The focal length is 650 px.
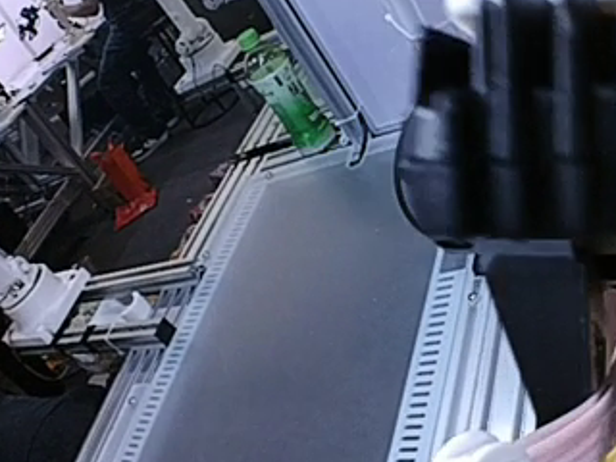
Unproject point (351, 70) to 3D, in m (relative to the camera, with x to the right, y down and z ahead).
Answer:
(0.056, -0.217, 0.865)

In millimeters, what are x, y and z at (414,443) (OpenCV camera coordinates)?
(85, 180, 528)

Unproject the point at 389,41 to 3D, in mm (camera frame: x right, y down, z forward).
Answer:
(103, -244, 814)

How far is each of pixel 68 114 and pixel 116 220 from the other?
29.13 inches

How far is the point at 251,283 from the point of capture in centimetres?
83.6

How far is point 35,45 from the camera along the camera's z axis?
11.466ft

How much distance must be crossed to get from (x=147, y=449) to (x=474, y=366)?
0.397 meters

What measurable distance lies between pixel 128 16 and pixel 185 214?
1304 millimetres

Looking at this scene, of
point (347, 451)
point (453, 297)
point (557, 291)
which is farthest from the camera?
point (453, 297)

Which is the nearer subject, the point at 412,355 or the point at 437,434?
the point at 437,434

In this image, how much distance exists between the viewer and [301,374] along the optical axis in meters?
0.668

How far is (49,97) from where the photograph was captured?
3657mm

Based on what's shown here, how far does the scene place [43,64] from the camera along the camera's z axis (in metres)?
3.471

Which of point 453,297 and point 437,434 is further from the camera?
point 453,297

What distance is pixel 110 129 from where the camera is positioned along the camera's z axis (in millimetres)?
3933

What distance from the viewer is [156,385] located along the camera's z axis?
79.9 cm

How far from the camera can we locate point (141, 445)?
73.0 centimetres

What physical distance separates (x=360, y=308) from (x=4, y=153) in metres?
3.080

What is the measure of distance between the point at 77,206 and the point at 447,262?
3.289m

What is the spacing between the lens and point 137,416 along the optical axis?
772mm

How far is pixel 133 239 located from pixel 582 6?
3.207 metres

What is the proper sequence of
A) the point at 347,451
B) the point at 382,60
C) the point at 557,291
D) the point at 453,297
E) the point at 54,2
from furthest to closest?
the point at 54,2 → the point at 382,60 → the point at 453,297 → the point at 347,451 → the point at 557,291
